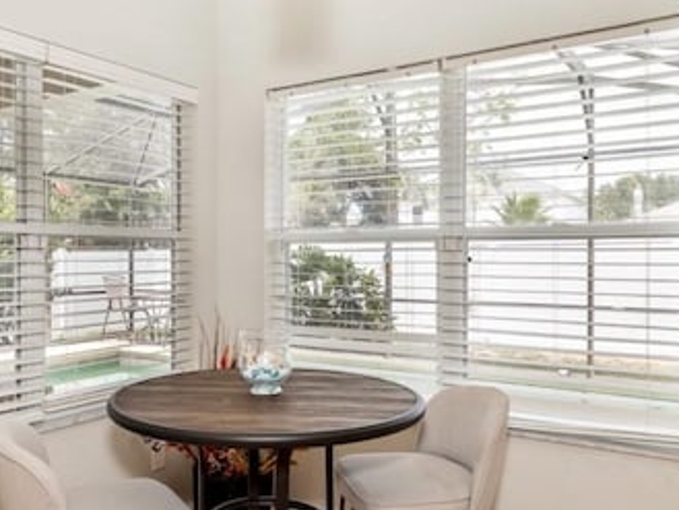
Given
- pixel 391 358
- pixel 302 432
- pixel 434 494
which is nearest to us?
pixel 302 432

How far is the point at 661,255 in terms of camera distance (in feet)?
8.30

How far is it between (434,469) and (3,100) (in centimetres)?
191

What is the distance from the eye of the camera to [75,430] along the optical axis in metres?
2.55

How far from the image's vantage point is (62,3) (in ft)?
8.12

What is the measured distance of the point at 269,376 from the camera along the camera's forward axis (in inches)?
85.8

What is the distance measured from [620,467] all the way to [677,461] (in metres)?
0.18

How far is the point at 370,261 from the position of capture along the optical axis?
10.1 ft

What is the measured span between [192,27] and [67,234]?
4.07 feet

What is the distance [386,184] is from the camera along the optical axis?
3.02 meters

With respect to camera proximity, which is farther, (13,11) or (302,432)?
(13,11)

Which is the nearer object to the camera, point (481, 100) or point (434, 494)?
point (434, 494)

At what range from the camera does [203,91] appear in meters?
3.23

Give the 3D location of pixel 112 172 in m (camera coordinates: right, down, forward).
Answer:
(-0.94, -0.34, 2.74)

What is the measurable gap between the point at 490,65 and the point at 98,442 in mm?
2144

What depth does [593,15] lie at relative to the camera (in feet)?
8.61

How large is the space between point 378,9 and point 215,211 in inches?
46.1

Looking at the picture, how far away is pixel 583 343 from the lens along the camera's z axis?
2643mm

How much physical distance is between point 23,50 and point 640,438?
2520 millimetres

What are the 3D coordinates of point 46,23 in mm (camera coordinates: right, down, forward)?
(-1072, -848, 2401)

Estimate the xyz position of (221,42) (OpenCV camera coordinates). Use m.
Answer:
(-0.58, -1.04, 3.33)

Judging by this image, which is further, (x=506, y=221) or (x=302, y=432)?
(x=506, y=221)

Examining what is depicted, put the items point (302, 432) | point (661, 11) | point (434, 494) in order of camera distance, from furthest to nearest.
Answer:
point (661, 11) > point (434, 494) > point (302, 432)
